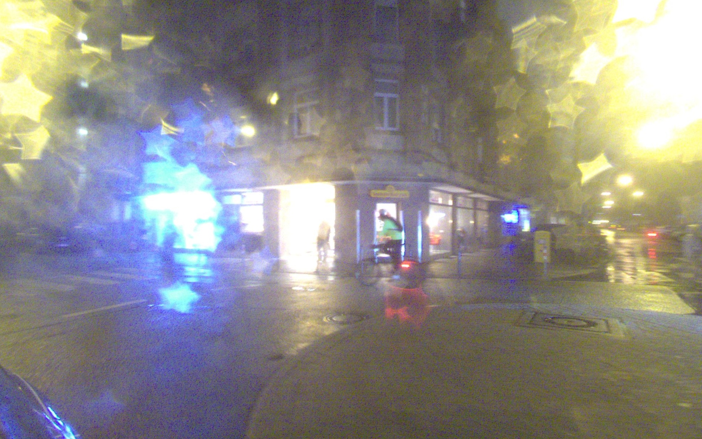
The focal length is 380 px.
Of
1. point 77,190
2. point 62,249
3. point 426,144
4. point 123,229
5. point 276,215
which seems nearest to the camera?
point 426,144

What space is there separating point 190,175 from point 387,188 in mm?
11412

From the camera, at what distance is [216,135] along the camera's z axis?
18880 mm

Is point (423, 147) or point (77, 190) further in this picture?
point (77, 190)

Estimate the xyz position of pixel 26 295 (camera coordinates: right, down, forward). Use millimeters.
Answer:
(-7589, 1724, 8724)

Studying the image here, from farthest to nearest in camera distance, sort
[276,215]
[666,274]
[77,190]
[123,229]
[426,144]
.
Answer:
[77,190] > [123,229] > [276,215] > [426,144] > [666,274]

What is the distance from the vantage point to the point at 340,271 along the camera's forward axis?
492 inches

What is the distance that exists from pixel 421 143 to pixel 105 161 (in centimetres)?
2191

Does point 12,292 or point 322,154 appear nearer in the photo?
point 12,292

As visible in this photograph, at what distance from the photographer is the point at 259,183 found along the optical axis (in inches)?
608

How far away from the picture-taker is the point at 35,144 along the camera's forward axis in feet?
102

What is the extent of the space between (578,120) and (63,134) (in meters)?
33.2

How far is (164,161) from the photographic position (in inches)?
830

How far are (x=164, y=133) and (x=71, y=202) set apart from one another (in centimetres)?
1182

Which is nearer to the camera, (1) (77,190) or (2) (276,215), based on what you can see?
(2) (276,215)

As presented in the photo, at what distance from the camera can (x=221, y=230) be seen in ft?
60.4

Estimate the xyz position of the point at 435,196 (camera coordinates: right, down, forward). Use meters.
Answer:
(3.58, -0.97, 16.21)

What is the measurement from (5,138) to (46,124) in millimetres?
8941

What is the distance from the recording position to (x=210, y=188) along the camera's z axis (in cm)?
1719

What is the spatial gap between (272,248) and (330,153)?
16.1 feet

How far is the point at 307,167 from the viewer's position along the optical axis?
51.9 ft

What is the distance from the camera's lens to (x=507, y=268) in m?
13.4

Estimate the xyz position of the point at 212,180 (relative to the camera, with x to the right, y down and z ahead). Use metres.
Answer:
(-6.98, -1.89, 18.96)
